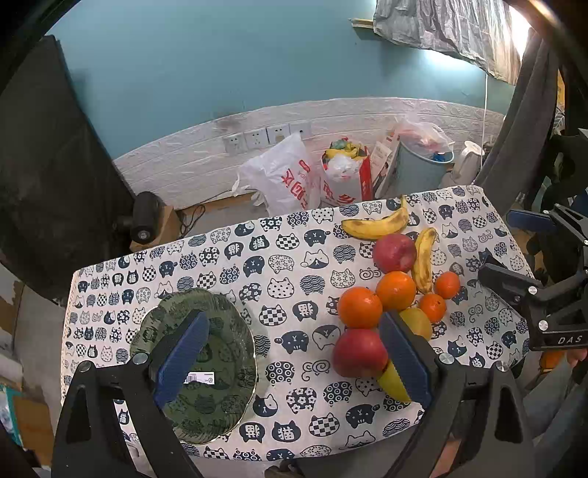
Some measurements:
At what distance from the camera does the point at (434, 301) appear?
[1] 288 millimetres
[2] 613 millimetres
Answer: [1] 288 millimetres
Camera-to-point at (278, 248) range?
[1] 87 millimetres
[2] 186 millimetres
[3] 397 millimetres
Answer: [3] 397 millimetres
How much distance separates the camera from the point at (304, 188)?
[1] 372 millimetres
[2] 817 millimetres
Answer: [2] 817 millimetres
How far does the camera sit from the point at (137, 373)?
[1] 29 millimetres
[2] 61 millimetres
Answer: [2] 61 millimetres
Which has more distance from the camera: the point at (273, 185) or the point at (126, 313)?
[1] the point at (126, 313)
[2] the point at (273, 185)
Answer: [2] the point at (273, 185)
How far from the camera would you say the point at (272, 129) is?
[1] 1261 millimetres
[2] 764 millimetres
Answer: [2] 764 millimetres
